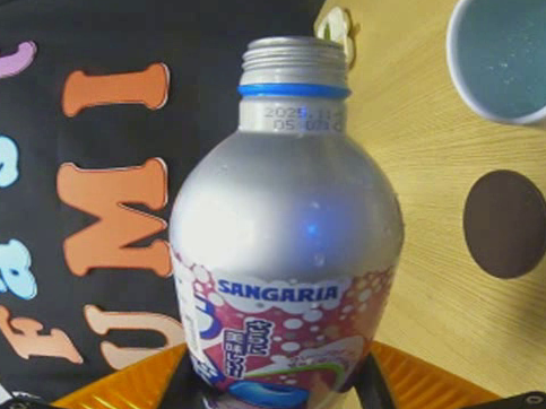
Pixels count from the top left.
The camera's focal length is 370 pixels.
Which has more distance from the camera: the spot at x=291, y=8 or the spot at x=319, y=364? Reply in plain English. Ranking the spot at x=319, y=364 and the spot at x=291, y=8 by depth, the farther comes out as the spot at x=291, y=8.
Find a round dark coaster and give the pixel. x=507, y=224
